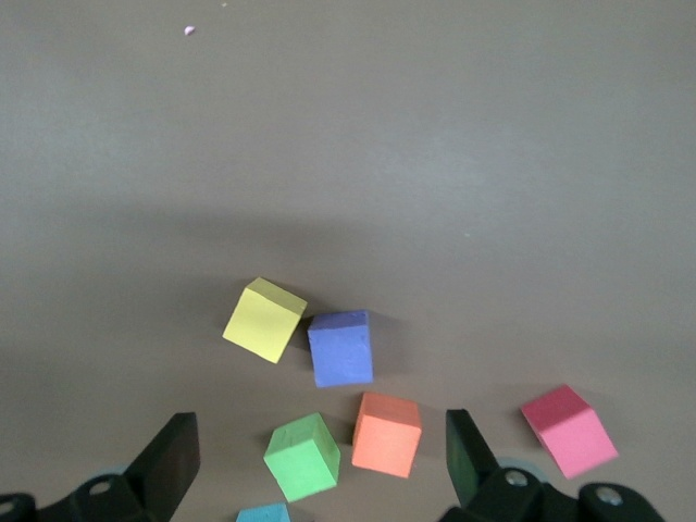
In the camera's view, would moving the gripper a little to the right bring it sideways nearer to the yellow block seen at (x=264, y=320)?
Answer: no
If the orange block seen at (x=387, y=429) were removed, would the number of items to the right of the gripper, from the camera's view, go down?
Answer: yes
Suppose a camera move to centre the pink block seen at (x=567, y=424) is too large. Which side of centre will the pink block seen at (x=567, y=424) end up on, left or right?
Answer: left
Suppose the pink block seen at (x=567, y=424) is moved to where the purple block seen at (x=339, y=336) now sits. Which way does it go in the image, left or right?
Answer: left
